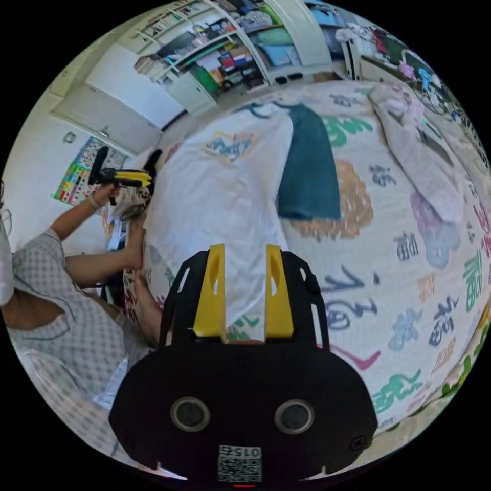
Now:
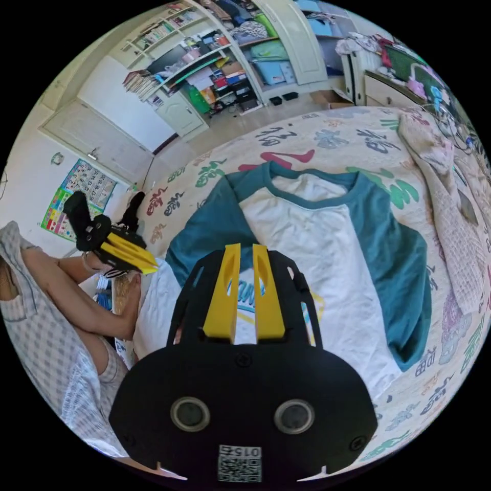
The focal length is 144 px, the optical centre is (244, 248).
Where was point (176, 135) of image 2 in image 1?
[185, 111]
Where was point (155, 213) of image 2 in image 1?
[173, 160]
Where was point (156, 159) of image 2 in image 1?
[164, 135]
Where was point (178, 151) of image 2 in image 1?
[187, 126]
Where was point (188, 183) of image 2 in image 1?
[202, 135]
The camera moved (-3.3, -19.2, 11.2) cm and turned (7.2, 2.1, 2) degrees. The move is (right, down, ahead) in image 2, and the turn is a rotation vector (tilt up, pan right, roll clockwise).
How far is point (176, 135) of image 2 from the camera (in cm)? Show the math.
In image 1: (185, 111)
Lens distortion: too large to triangulate
Depth by eye ~ 192.0 cm
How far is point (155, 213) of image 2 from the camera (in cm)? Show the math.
In image 1: (173, 160)
Lens distortion: too large to triangulate
Depth by eye ~ 45.6 cm
